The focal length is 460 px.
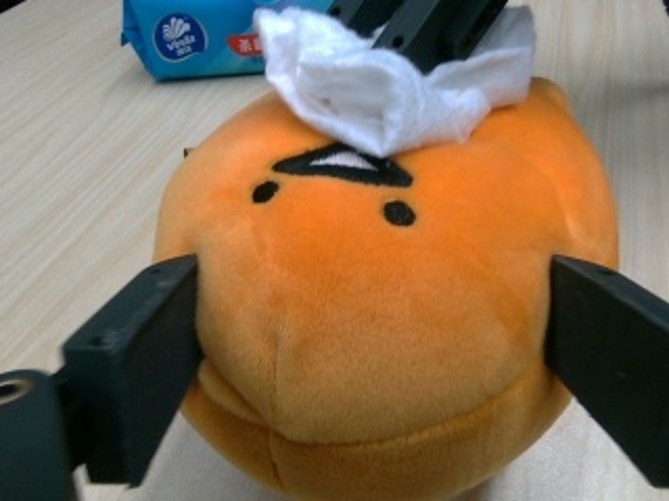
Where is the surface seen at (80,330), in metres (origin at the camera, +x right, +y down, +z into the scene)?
(-0.036, 0.011, 0.064)

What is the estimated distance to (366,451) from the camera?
7.2 centimetres

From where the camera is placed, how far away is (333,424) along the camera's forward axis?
7.0cm

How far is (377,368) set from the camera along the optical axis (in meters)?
0.07

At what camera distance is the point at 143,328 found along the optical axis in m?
0.07

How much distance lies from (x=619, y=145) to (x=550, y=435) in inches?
6.38

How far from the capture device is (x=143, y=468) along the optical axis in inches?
2.65

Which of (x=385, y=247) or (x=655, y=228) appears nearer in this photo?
(x=385, y=247)

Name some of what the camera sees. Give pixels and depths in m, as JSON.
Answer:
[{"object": "round orange plush toy", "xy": [381, 314], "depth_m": 0.072}, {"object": "crumpled white wipe", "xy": [381, 84], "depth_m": 0.095}]

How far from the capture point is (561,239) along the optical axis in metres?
0.09

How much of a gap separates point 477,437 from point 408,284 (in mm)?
36

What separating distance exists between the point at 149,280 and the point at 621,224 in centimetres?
19.6

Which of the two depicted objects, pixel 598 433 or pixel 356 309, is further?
pixel 598 433

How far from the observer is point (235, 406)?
0.268 ft

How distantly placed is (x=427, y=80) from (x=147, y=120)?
0.24m

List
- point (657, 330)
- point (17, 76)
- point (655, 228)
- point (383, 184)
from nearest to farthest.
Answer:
point (657, 330), point (383, 184), point (655, 228), point (17, 76)

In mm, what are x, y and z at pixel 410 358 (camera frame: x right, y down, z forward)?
(12, 17, 71)

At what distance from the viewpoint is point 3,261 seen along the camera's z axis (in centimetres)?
21.5
